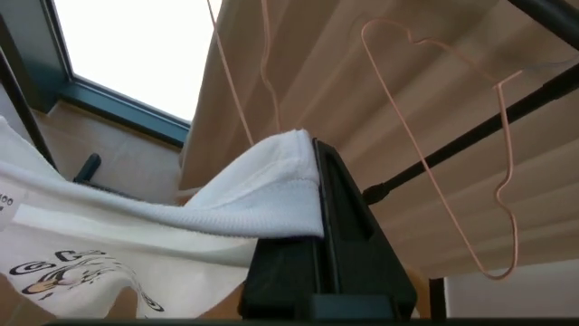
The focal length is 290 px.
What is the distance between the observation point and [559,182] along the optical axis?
716 millimetres

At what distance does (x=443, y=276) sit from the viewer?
57.60 inches

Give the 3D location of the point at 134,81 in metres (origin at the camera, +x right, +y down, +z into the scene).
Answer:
(-0.603, -0.321, 1.142)

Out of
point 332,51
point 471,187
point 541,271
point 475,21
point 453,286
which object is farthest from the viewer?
point 453,286

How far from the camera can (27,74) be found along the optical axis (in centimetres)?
101.1

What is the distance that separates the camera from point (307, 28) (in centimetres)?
52.4

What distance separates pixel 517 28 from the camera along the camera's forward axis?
445mm

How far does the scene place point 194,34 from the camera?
0.905 m

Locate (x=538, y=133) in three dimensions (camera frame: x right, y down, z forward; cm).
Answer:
(52.3, -6.2, 60.9)

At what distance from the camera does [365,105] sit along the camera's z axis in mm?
645

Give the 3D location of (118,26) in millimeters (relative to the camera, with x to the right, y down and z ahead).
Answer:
(-549, -440, 935)

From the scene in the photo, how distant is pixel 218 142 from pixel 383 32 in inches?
23.63

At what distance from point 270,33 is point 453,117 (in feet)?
1.378

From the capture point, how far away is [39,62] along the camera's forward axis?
3.450 ft

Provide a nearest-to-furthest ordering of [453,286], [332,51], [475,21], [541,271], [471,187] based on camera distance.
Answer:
[475,21] → [332,51] → [471,187] → [541,271] → [453,286]

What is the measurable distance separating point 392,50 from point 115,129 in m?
1.156

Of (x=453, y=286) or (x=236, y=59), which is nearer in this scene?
(x=236, y=59)

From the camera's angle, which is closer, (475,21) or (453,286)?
(475,21)

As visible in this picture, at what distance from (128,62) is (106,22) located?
157mm

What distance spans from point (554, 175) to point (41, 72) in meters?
1.654

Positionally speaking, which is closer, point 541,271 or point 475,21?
point 475,21

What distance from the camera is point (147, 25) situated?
2.986 ft

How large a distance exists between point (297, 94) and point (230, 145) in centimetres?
34.9
